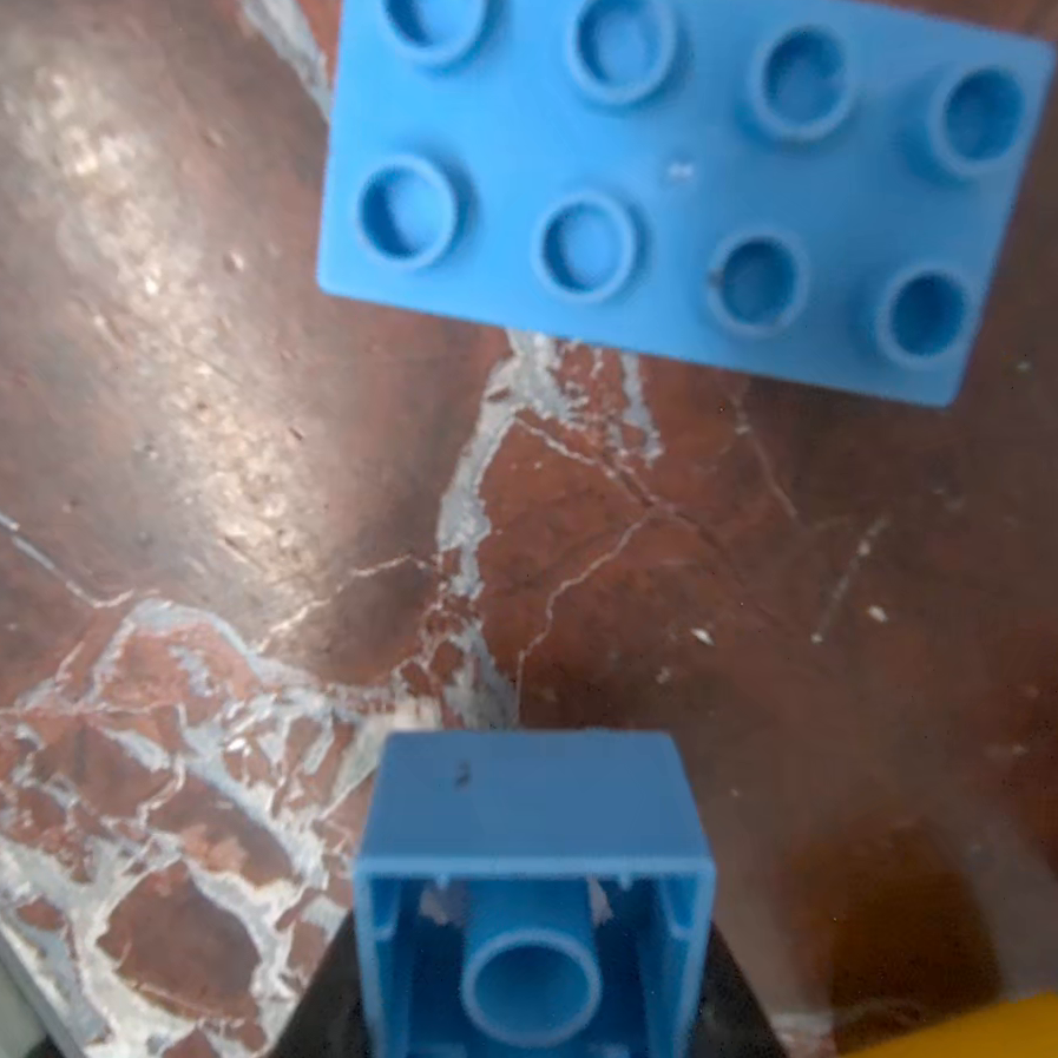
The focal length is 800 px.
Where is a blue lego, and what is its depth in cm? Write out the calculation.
Position in the image: (644, 152)
Edge pixels: (335, 89), (1003, 233)
Size in pixels = sqrt((1003 - 335)**2 + (233 - 89)**2) = 683 px
Real size ~ 6.4 cm
Depth = focal length * real size / size in pixels = 800 * 6.4 / 683 = 7.5 cm
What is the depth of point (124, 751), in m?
0.11
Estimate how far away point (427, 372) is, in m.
0.10
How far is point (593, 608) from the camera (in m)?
0.10
